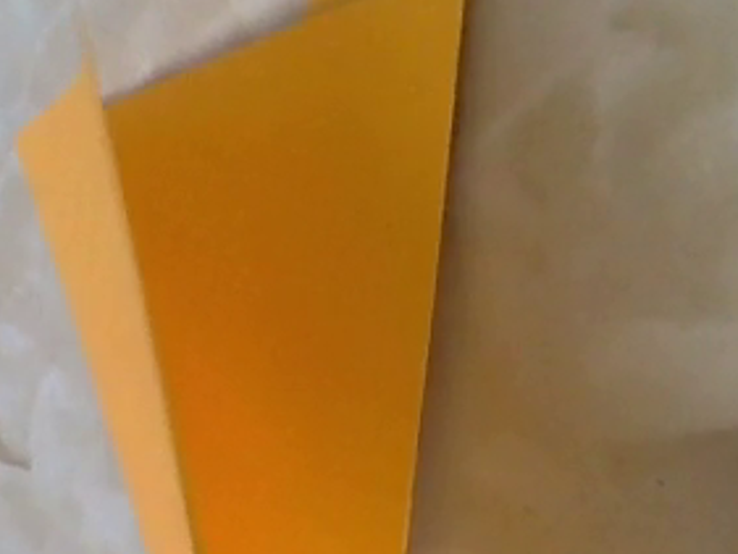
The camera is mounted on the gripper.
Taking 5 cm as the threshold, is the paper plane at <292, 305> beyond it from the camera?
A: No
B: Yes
B: Yes
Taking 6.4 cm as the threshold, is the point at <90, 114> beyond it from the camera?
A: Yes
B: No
A: Yes
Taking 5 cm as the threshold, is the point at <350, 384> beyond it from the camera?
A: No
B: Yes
B: Yes
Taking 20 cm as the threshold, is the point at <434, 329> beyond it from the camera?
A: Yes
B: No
B: No
